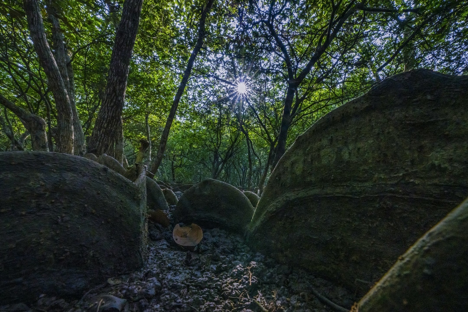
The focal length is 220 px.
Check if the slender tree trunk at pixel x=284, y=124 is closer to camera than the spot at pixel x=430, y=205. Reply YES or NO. NO
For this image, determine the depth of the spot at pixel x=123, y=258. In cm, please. 136.5
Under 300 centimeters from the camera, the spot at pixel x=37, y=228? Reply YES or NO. YES
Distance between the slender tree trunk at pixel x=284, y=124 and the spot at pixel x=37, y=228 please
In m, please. 2.758
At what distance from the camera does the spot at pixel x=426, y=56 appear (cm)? 332.3
